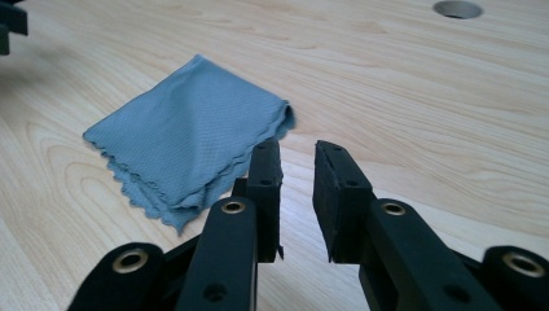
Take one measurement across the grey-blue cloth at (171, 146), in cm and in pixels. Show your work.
Actual size ≈ 12.3 cm
Edge pixels: (122, 191), (245, 81)
Size in pixels = √((245 - 122)² + (191 - 81)²) = 165 px
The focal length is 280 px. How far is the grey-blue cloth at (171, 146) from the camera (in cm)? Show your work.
Depth = focal length · actual size / size in pixels = 280 · 12.3 / 165 = 20.9 cm
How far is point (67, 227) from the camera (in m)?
0.165
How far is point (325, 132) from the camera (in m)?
0.200
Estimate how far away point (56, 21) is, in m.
0.369
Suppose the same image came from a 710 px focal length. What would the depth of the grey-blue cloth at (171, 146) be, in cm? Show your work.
Depth = focal length · actual size / size in pixels = 710 · 12.3 / 165 = 52.9 cm
